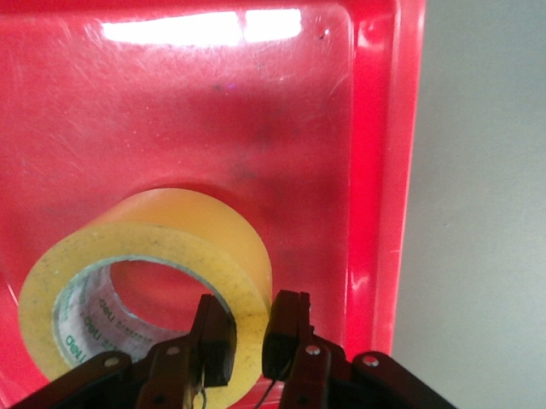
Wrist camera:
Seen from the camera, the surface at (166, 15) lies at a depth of 16.0 cm.
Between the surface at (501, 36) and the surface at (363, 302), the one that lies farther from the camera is the surface at (363, 302).
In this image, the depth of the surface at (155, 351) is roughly 10.8 cm.
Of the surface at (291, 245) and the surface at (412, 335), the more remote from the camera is the surface at (412, 335).
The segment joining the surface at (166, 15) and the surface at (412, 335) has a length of 27.2 cm.
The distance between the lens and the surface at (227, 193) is 19.8 cm.
